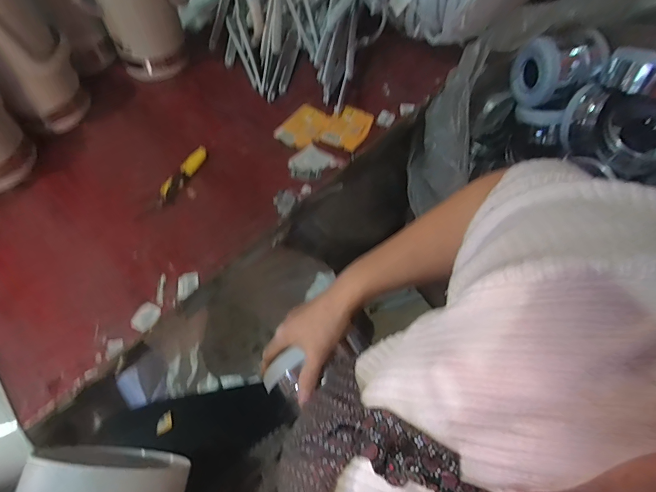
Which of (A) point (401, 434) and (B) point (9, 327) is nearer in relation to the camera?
(A) point (401, 434)

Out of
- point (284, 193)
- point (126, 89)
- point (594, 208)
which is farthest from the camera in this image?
point (126, 89)

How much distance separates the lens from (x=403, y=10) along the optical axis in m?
0.78

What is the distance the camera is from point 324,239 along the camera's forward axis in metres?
1.12

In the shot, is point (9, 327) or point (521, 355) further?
point (9, 327)

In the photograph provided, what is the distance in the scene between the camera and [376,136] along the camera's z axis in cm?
73.8

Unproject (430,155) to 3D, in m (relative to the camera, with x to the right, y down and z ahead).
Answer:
(0.200, -0.177, 0.753)

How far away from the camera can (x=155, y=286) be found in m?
0.54

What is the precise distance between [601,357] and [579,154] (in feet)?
2.58

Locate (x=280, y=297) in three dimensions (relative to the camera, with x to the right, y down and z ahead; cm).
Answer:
(-9.9, 10.6, 78.6)

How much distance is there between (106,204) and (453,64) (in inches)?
26.78

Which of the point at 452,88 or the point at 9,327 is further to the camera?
the point at 452,88

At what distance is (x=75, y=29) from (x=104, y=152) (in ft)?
0.71

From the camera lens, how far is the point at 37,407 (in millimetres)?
452

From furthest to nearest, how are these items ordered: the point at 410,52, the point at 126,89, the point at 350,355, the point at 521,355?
1. the point at 410,52
2. the point at 126,89
3. the point at 350,355
4. the point at 521,355

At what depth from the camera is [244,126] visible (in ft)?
2.27

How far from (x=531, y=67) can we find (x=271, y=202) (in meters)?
0.62

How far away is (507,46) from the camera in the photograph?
78.7 cm

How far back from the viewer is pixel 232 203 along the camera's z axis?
610 mm

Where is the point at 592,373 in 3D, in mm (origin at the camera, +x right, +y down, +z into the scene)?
(106, 51, 155)

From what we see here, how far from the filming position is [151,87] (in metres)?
0.74

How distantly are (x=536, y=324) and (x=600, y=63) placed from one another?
33.64 inches

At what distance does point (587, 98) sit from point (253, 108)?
64.7cm
